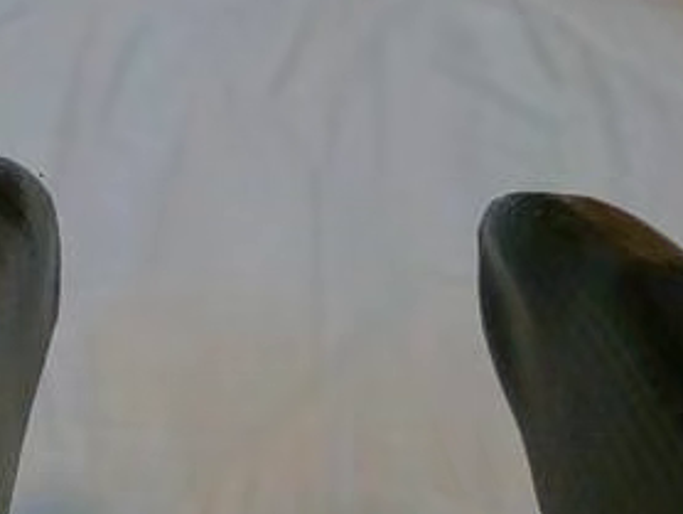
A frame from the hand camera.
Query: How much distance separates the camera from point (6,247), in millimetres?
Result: I'd say 79 mm.
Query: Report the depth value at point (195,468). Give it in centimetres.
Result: Roughly 20.5 cm.
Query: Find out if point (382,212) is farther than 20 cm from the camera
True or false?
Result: true
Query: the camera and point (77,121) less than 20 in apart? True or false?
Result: true
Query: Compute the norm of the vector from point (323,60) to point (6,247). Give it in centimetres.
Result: Roughly 20.7 cm.
